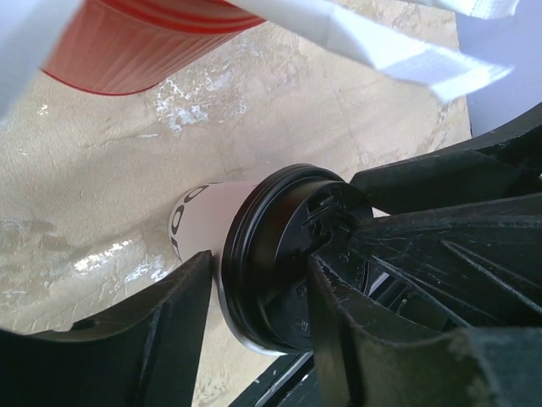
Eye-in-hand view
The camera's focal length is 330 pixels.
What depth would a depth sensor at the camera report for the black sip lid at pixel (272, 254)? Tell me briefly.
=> Depth: 130 millimetres.
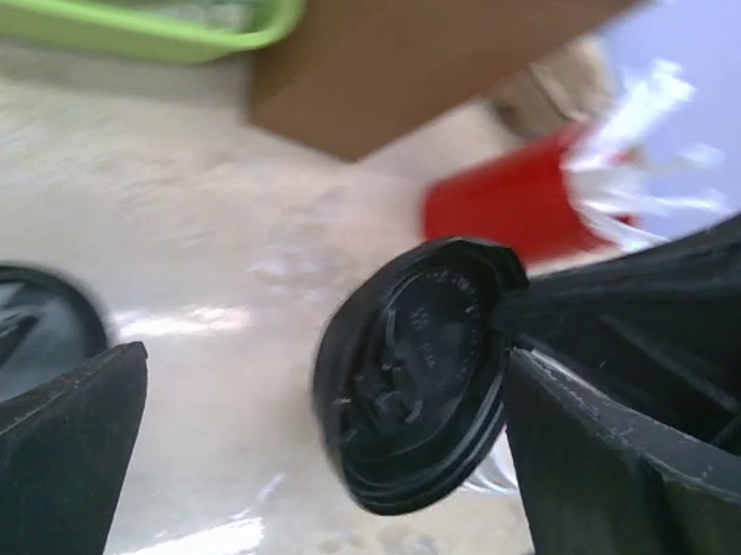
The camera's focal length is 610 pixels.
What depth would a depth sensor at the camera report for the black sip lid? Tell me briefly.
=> Depth: 192 millimetres.
